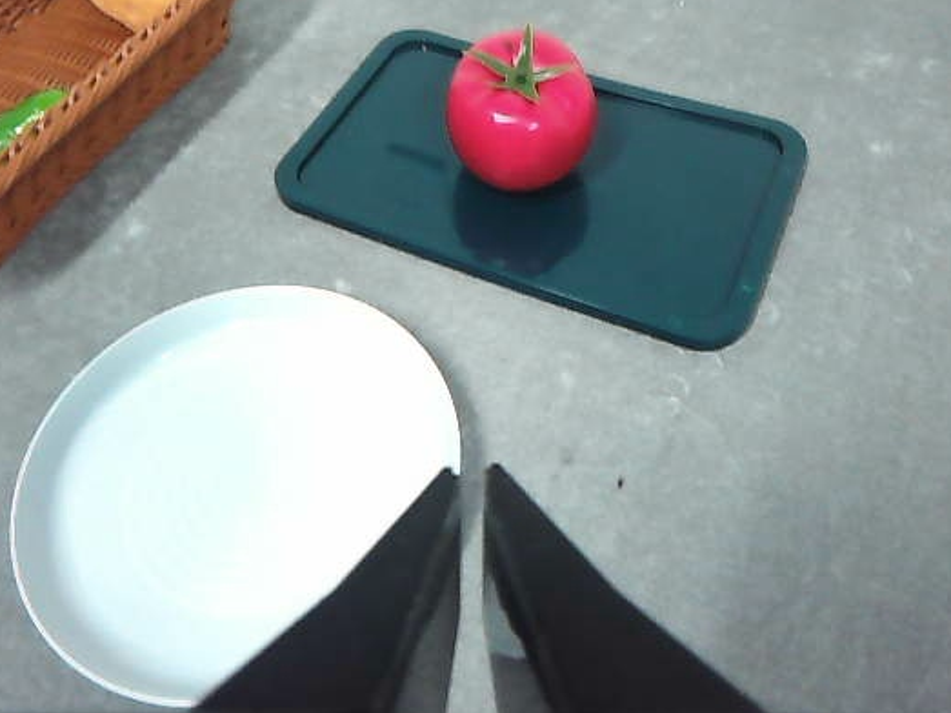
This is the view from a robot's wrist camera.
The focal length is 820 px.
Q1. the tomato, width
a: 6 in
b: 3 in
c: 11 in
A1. b: 3 in

